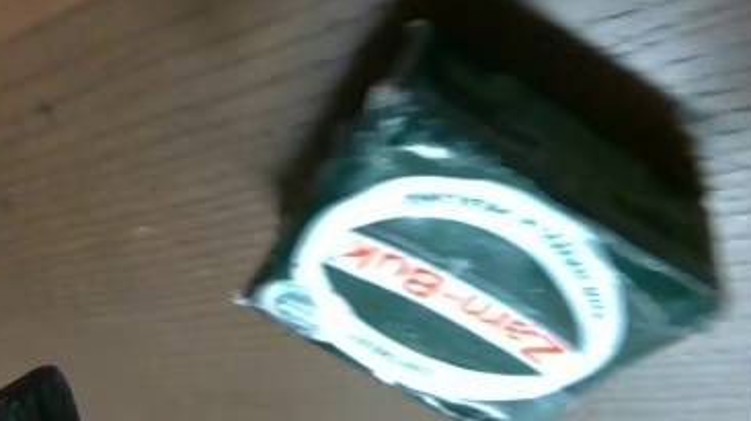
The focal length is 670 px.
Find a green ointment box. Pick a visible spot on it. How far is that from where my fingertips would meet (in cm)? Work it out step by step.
Where the fingertips would meet: pixel (395, 408), depth ≈ 9.5 cm
Green ointment box: pixel (491, 259), depth ≈ 10.4 cm
Ahead = object depth - fingertip depth = 10.4 - 9.5 = 0.9 cm
Right of the fingertips ≈ 1.5 cm
Down from the fingertips ≈ -2.0 cm
Straight-line distance = sqrt(ahead^2 + right^2 + down^2) = sqrt(0.9^2 + 1.5^2 + (-2.0)^2) = 2.7 cm
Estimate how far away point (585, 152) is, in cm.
10.7
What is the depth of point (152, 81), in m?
0.131
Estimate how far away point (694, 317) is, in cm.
10.2
